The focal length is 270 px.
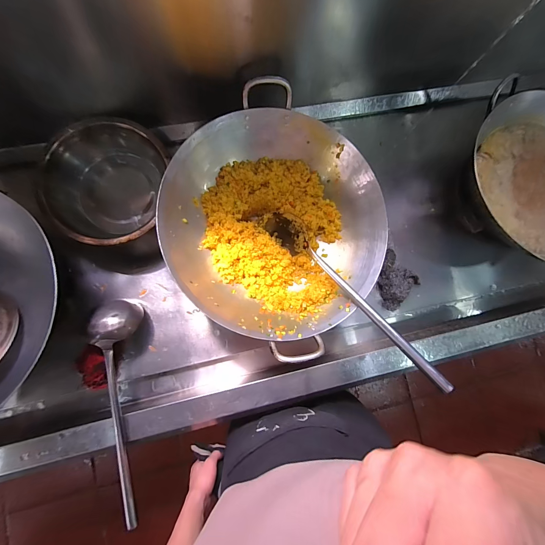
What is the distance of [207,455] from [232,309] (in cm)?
36.7

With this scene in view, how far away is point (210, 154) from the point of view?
2.023 feet

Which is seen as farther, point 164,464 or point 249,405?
point 164,464

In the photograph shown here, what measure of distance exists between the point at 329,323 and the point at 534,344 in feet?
5.726

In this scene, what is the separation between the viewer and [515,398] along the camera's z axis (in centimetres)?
155.7

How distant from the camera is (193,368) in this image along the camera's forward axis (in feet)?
2.328

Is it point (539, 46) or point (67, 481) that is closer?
point (539, 46)

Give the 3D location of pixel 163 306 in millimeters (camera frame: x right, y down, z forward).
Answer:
(-276, 86, 698)

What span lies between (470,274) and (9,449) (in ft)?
4.124

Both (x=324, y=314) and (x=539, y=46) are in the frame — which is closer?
(x=324, y=314)

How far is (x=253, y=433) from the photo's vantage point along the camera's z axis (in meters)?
0.617

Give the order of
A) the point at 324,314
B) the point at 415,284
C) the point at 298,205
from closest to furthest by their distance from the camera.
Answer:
the point at 324,314, the point at 298,205, the point at 415,284

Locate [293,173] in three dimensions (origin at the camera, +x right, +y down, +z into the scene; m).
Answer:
(0.053, -0.249, 0.689)

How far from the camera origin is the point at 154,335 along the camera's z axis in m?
0.685

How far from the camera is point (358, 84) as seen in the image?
856mm

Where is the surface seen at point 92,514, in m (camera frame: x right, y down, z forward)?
(-0.905, 1.217, 1.379)

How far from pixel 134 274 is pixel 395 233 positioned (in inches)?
28.00

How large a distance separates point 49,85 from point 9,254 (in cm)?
46.4

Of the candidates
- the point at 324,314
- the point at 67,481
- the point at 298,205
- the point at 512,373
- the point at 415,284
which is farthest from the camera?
the point at 512,373

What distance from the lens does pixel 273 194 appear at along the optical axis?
0.685 meters

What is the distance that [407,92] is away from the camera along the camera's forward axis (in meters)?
0.793

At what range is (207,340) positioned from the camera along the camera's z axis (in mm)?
703

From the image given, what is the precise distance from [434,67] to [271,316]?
32.09 inches
